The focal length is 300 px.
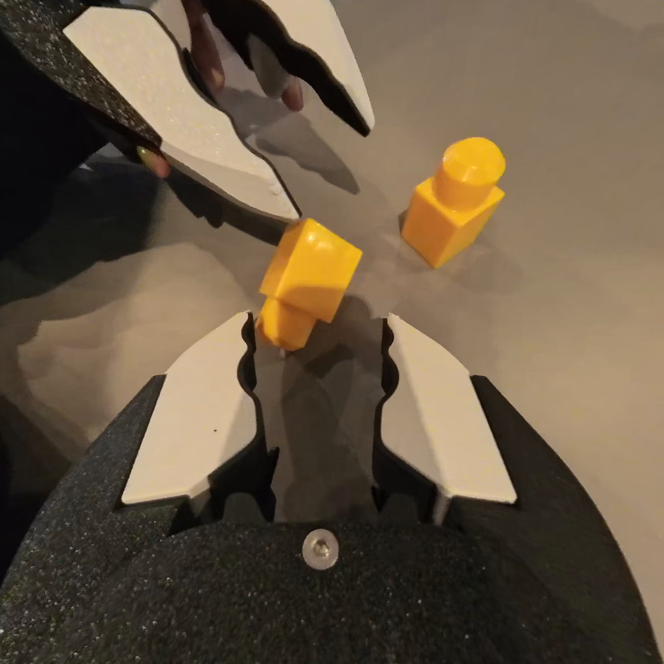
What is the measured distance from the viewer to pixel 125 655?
36 mm

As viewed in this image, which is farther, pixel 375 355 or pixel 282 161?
pixel 282 161

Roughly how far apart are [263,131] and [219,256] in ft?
0.356

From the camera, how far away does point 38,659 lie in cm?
3.6

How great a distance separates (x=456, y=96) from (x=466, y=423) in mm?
260

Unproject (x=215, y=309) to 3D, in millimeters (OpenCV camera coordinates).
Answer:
(-68, -12, 176)

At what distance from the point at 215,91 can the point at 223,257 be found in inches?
3.53

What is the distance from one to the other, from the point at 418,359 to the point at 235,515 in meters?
0.068

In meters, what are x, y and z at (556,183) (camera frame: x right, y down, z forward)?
(0.144, -0.095, 0.204)

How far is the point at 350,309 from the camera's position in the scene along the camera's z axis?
0.175m

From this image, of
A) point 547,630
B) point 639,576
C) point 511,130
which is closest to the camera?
point 547,630

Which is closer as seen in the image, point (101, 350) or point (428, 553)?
point (428, 553)

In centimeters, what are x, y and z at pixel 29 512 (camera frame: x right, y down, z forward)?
(-14.6, 8.8, 13.9)

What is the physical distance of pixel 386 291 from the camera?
179mm

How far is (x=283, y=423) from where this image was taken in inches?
6.03

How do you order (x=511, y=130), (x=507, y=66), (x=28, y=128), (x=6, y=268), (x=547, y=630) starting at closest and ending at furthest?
(x=547, y=630), (x=28, y=128), (x=6, y=268), (x=511, y=130), (x=507, y=66)

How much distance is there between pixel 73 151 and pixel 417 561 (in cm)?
26.1

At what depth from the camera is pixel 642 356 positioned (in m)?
0.163

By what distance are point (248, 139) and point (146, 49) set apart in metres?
0.128

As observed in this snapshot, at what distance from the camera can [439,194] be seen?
15.0 cm

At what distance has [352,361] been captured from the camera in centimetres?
16.4

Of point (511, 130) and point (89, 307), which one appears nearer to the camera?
point (89, 307)

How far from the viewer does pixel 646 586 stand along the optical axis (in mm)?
128
